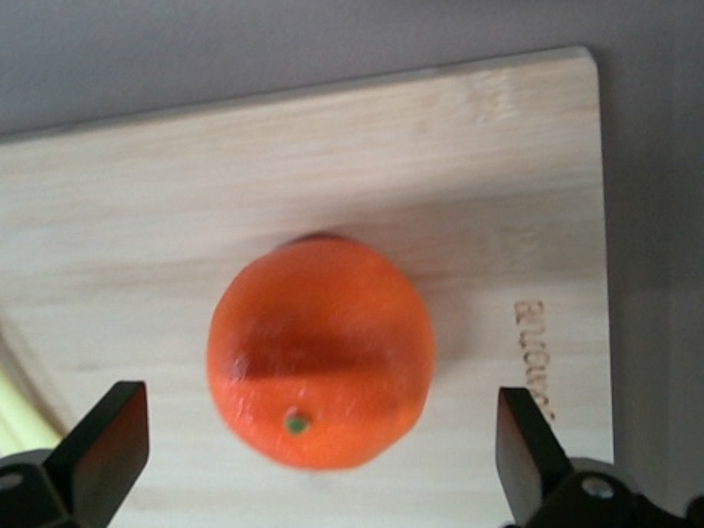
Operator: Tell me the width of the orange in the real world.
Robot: 7.3 cm
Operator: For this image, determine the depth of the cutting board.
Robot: 21.8 cm
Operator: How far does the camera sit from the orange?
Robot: 17.5 cm
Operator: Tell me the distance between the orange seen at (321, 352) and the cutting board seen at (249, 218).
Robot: 6.4 cm
